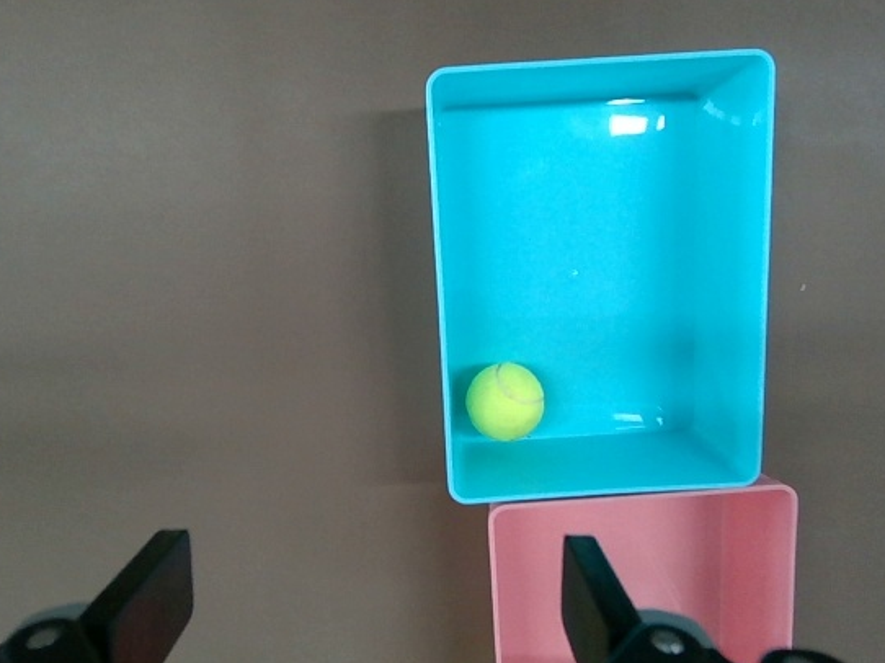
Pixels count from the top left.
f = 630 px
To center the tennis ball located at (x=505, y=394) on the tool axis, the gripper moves 8.1 cm to the right and 4.4 cm down.
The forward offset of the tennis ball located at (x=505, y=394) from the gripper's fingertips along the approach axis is 35.5 cm.
